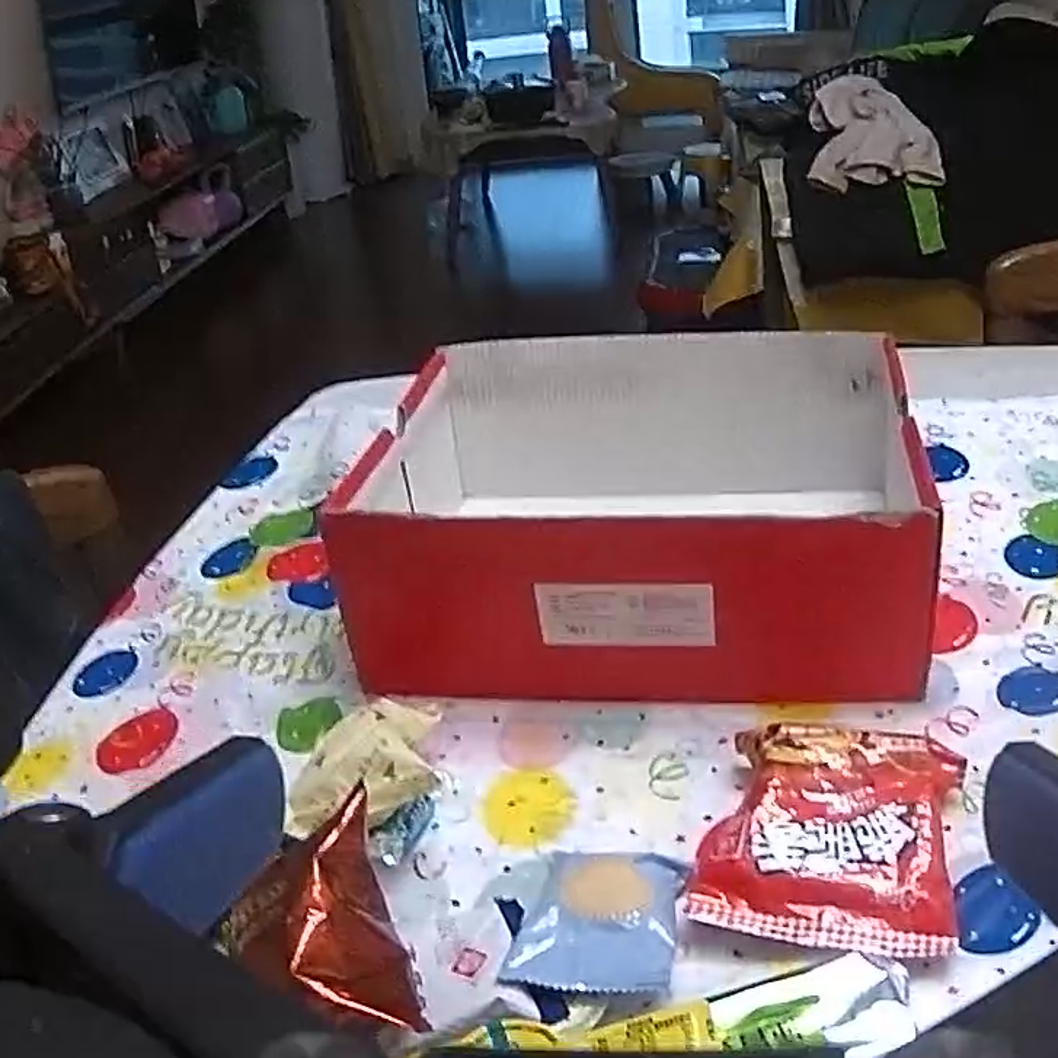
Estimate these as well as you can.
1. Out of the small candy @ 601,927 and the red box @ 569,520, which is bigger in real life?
The red box.
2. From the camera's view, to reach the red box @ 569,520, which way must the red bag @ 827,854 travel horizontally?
Left.
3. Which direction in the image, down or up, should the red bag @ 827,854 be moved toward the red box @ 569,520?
Up.
